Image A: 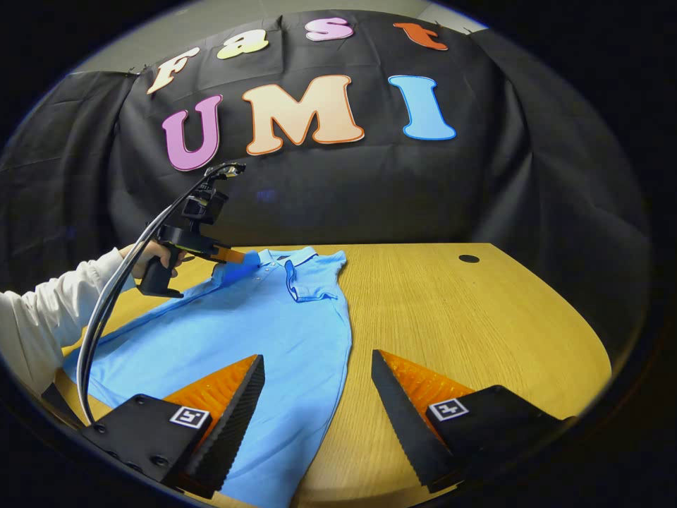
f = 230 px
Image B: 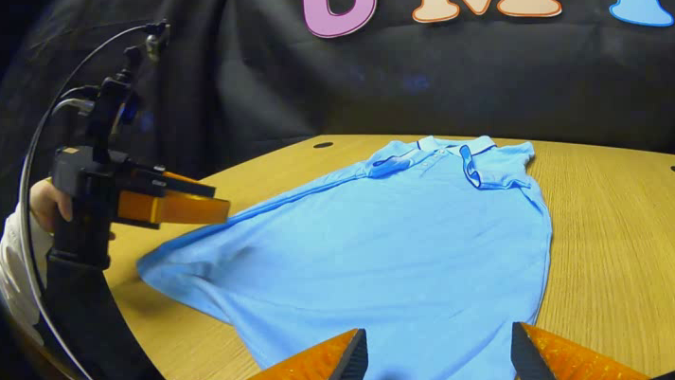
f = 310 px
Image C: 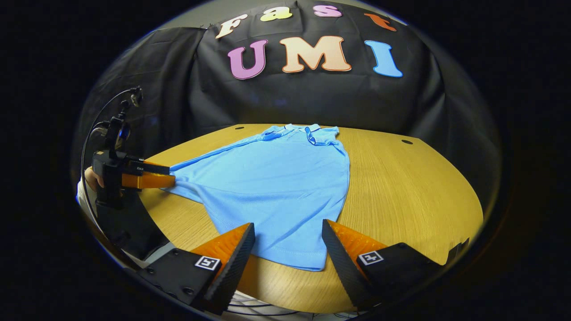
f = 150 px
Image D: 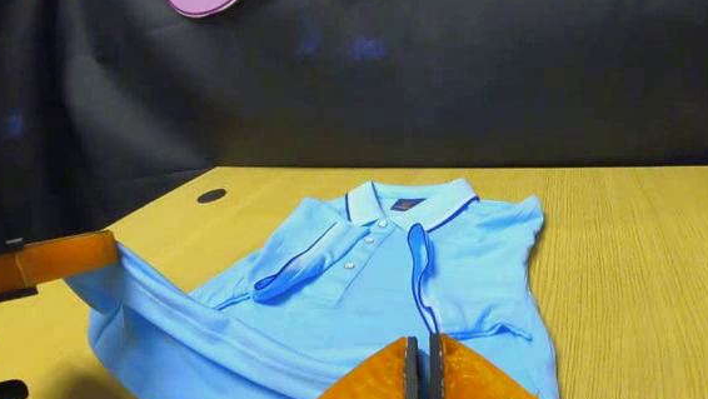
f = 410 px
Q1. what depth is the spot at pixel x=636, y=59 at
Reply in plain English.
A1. I'd estimate 15.5 inches.

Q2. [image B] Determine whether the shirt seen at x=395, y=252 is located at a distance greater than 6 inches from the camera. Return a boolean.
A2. True

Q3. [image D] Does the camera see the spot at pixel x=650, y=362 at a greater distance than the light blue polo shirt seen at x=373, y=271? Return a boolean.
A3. False

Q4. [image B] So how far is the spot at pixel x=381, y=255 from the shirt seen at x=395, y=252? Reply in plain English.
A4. Roughly 0.6 inches.

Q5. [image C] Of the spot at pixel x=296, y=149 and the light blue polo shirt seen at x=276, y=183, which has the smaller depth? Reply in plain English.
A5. Going with the light blue polo shirt seen at x=276, y=183.

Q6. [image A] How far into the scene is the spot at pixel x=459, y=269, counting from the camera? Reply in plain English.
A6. That's 17.9 inches.

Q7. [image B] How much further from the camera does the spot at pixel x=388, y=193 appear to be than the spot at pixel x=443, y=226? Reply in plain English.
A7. Close to 4.4 inches.

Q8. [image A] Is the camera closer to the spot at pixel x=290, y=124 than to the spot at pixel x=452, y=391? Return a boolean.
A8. False

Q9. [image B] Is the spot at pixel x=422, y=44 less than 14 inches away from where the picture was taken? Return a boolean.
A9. False

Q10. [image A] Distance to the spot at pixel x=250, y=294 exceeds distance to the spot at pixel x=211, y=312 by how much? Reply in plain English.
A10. Approximately 2.4 inches.

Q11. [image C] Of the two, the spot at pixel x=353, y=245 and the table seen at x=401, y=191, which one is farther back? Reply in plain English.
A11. My answer is the table seen at x=401, y=191.

